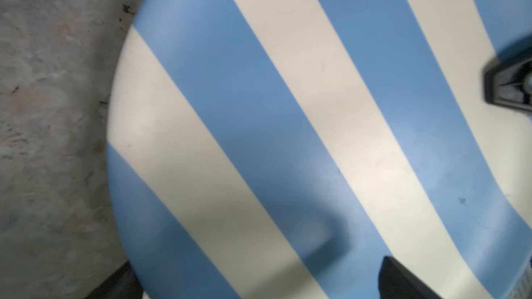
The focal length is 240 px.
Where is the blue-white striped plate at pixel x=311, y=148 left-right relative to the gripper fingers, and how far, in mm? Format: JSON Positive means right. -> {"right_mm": 21}
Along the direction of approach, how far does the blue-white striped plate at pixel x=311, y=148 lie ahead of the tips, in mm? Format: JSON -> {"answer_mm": 22}
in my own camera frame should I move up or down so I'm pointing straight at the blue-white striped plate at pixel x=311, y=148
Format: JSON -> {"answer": "up"}
